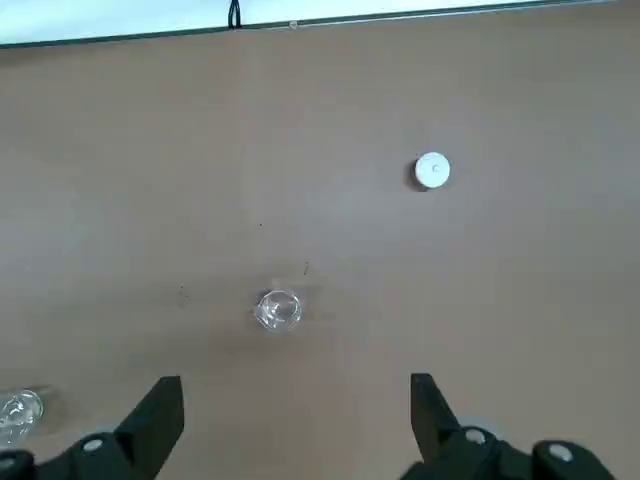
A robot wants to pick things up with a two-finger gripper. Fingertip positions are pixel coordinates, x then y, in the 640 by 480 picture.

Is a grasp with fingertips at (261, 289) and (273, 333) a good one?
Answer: Yes

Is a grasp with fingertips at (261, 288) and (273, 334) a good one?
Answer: Yes

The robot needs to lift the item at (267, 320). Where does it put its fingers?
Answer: [[270, 284], [286, 326]]

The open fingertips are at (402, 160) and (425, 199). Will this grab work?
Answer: No

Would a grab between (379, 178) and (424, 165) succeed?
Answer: No

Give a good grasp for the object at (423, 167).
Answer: [[417, 152], [439, 192]]

